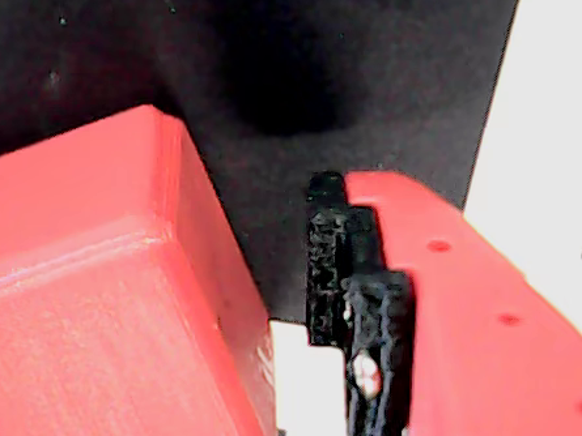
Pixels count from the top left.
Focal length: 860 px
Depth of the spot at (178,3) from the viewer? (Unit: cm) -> 8.8 cm
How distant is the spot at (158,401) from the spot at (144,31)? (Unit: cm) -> 4.0 cm
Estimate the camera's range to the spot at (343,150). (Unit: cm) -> 9.5 cm
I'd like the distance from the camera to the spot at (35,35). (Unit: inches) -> 3.5 in
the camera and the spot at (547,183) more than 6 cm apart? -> yes
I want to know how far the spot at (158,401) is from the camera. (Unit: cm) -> 7.0 cm
